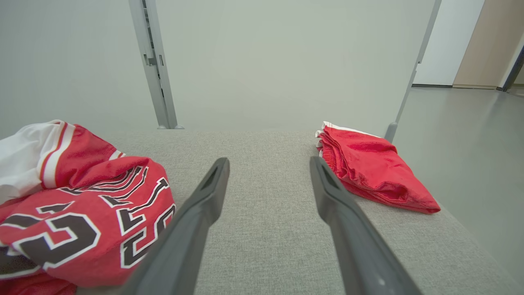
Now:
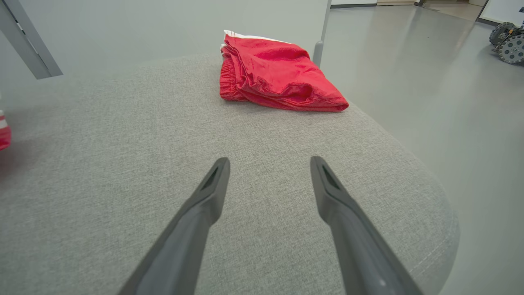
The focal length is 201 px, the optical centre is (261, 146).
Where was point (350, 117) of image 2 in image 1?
[441, 222]
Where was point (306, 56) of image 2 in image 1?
[393, 150]
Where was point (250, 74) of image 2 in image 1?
[352, 170]
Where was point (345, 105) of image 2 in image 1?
[437, 209]
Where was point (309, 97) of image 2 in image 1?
[402, 197]
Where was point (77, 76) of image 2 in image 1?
[202, 135]
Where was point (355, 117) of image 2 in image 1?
[446, 223]
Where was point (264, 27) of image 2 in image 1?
[341, 105]
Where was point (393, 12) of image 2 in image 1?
[472, 95]
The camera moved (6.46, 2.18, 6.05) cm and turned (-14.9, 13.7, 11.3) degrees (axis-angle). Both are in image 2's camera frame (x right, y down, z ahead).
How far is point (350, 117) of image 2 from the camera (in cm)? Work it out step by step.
Same point in image 1: (441, 222)
Lens distortion: too large to triangulate
Depth by eye ≈ 26.8 cm
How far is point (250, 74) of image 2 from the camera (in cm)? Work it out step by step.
Same point in image 1: (352, 170)
Lens distortion: small
With the camera's turn undone = (352, 170) rotated by (14.9, -13.7, -11.3) degrees = (297, 105)
Parallax in x = 297 - 250 = 47 px
Pixels from centre = 297 - 261 = 36 px
Depth = (focal length × move right - pixels from centre × move ahead) / parallax = (201 × 6.46 - 36 × 6.05) / 47 = (1298.46 - 217.8) / 47 = 1080.66 / 47 = 23.0 cm
